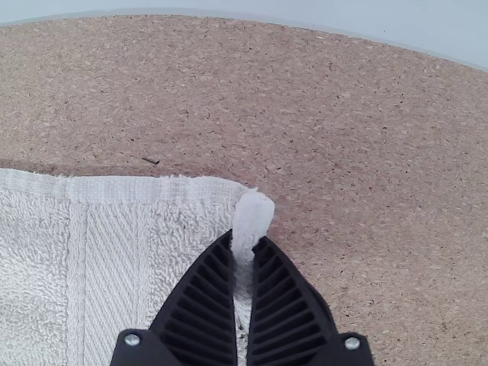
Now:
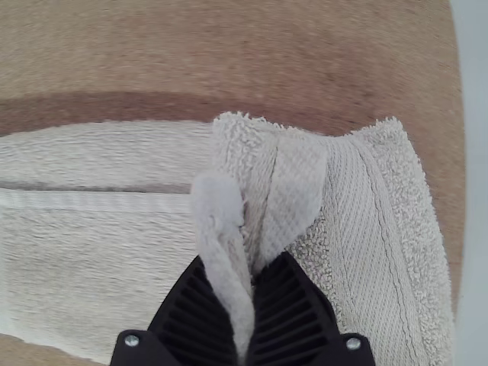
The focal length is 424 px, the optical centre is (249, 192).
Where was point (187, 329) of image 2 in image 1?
on the gripper
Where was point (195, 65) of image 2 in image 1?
hidden
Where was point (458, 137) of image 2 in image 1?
out of view
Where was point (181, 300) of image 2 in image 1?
on the gripper
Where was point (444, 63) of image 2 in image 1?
out of view
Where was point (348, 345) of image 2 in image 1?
on the gripper
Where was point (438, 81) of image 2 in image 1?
out of view
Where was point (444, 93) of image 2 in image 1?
out of view
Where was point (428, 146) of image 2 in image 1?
out of view
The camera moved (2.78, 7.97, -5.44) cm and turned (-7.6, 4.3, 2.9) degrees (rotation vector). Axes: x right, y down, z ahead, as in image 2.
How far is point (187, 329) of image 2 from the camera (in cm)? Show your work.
Same point in image 1: it moves with the camera, so can't triangulate
Depth ~ 10.2 cm
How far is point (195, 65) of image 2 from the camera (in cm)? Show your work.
Same point in image 1: hidden, so can't triangulate
Depth ~ 18.2 cm
